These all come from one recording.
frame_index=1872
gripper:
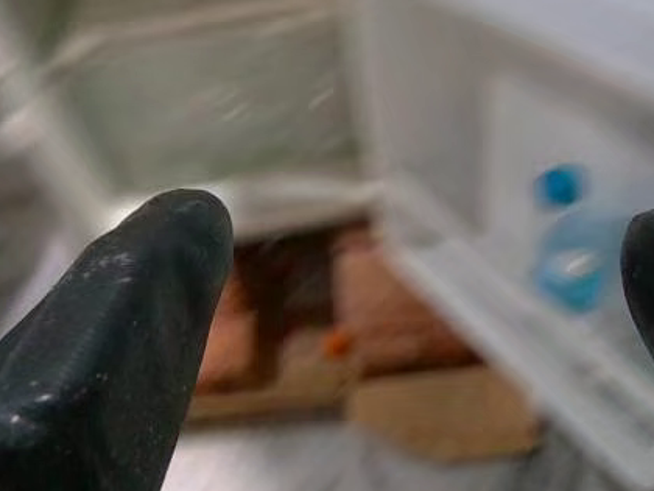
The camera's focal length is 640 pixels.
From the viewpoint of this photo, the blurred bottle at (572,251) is 46 cm away.
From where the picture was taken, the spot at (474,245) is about 55 cm away.
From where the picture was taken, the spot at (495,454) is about 83 cm away.
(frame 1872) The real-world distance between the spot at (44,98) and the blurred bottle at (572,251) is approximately 58 cm.
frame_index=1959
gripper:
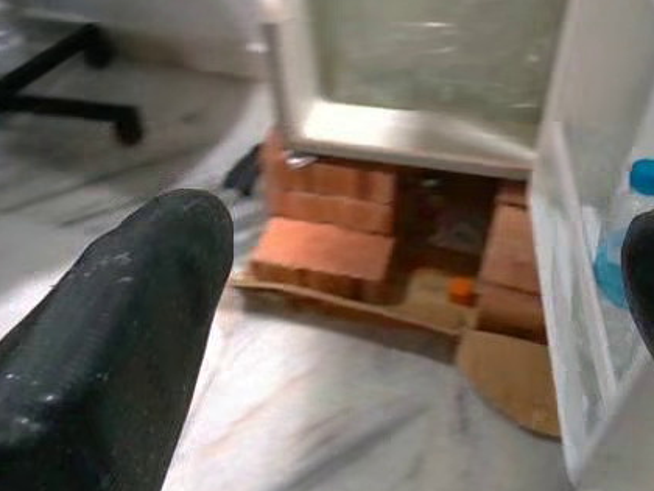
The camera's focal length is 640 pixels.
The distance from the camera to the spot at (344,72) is 90 cm.
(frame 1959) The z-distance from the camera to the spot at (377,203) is 95 cm.
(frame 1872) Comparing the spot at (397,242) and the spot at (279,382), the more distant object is the spot at (279,382).
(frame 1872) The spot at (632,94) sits 31 cm from the camera.
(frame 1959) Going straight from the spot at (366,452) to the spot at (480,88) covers 52 cm.
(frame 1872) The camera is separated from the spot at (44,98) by 71 cm.
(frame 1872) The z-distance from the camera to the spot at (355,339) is 84 cm.
